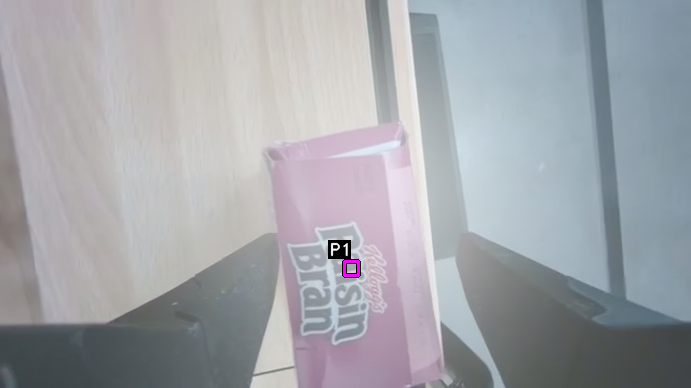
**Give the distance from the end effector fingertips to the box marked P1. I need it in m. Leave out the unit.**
0.022

